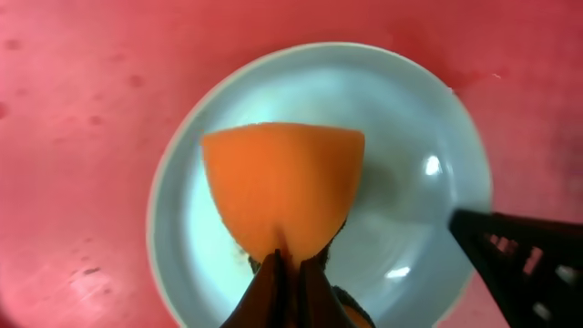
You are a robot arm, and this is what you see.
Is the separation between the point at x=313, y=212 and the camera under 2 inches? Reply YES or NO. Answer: NO
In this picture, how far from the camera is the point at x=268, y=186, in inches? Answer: 4 inches
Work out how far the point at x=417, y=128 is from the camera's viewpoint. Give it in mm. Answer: 173 millimeters
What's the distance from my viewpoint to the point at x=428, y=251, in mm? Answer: 192 millimeters
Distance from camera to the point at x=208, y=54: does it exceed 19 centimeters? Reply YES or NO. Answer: NO
